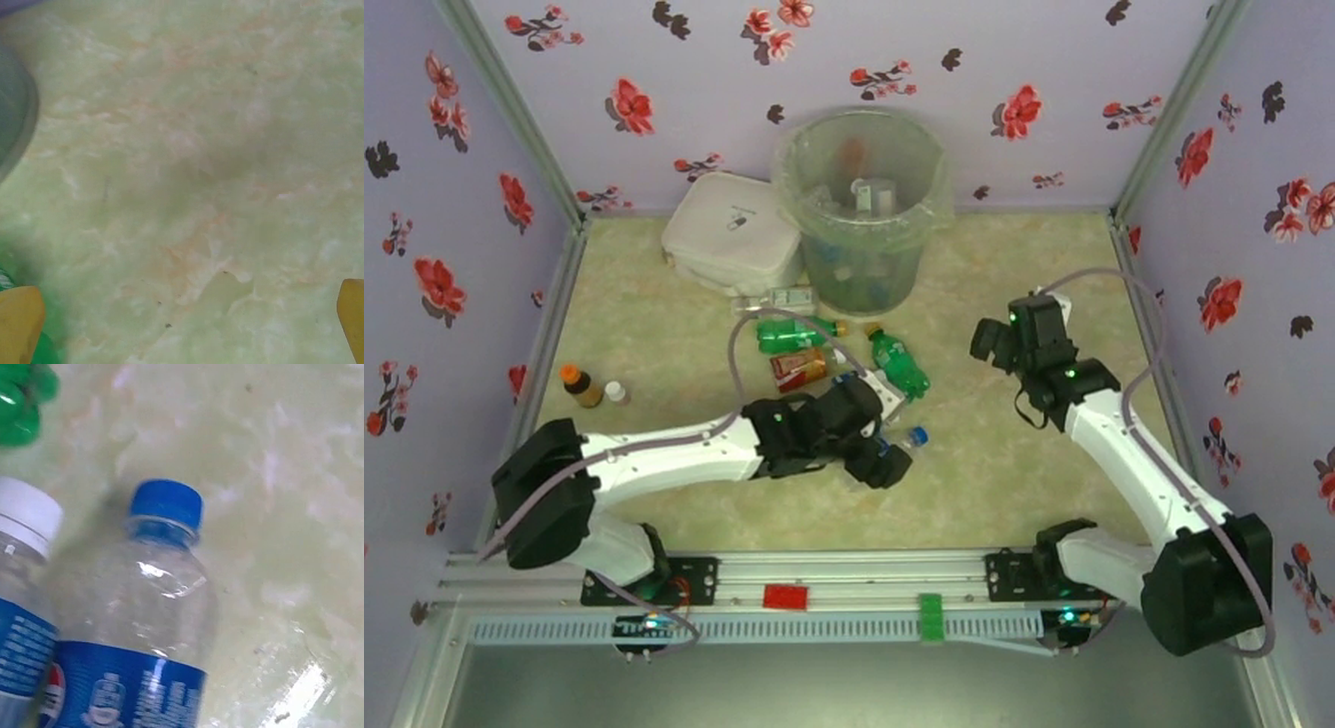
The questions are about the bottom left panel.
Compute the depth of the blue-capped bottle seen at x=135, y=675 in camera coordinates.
0.142 meters

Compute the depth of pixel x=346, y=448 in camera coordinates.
0.251 meters

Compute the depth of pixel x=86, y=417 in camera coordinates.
0.222 meters

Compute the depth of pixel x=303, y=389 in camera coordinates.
0.254 meters

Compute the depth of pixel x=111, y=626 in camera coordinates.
0.152 meters

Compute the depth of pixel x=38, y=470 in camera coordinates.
0.209 meters

